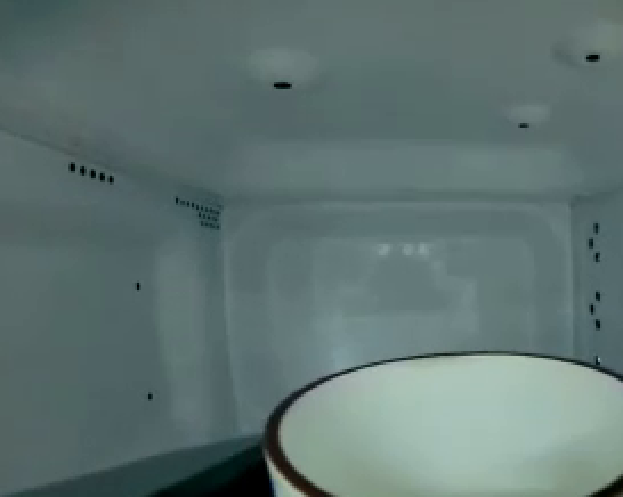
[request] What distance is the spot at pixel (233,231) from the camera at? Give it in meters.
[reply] About 0.269 m
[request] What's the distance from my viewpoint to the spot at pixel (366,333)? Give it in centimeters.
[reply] About 25.4 cm
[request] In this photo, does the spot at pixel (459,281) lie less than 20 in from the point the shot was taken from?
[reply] Yes
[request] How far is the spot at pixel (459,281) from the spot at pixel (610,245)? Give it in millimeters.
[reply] About 116 mm
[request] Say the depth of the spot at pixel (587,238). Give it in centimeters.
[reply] About 20.0 cm
